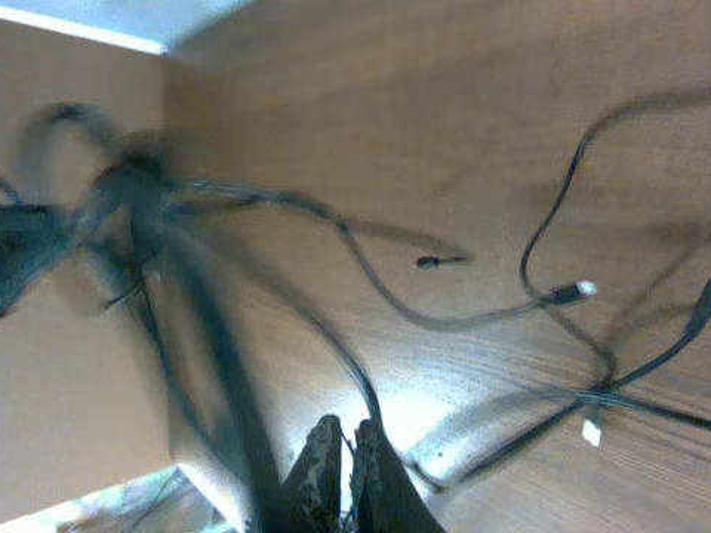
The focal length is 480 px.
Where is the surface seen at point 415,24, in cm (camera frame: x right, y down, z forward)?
(5.5, -22.3, 43.9)

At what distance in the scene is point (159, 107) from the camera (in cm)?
90.3

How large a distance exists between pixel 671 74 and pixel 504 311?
0.195 metres

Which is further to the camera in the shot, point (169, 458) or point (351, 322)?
point (169, 458)

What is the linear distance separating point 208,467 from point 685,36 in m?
0.865

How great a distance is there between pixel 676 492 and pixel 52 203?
2.996ft

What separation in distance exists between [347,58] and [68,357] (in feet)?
2.356

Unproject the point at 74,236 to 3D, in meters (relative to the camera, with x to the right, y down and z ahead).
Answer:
(-0.131, -0.014, 0.223)

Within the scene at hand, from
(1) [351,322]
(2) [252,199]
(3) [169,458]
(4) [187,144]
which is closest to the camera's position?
(1) [351,322]

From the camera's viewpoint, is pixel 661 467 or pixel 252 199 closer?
pixel 661 467

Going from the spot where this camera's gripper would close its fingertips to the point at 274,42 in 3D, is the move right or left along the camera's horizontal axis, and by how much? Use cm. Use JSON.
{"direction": "left", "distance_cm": 10.3}

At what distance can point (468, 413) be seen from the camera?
0.419 meters

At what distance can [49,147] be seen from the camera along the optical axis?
2.617 ft

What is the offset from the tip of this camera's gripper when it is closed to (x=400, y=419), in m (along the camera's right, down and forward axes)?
(0.045, 0.118, 0.385)

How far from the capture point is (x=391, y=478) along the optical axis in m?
0.067

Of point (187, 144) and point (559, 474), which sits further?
point (187, 144)

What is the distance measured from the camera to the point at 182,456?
93.2 centimetres

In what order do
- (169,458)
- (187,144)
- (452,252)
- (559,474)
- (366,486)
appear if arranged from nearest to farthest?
(366,486) → (559,474) → (452,252) → (187,144) → (169,458)

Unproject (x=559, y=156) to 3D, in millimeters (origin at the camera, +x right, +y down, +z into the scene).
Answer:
(147, -80, 346)

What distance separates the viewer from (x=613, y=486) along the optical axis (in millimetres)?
329

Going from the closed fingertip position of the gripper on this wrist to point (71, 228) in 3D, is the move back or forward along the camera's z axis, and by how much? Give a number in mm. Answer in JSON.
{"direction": "forward", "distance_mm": 127}

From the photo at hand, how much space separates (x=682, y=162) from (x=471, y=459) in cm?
28.3

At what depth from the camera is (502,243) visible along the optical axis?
384 millimetres

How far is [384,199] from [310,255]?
140 mm

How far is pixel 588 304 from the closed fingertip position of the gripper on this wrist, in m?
0.292

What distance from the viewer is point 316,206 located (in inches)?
22.21

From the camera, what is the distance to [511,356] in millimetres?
384
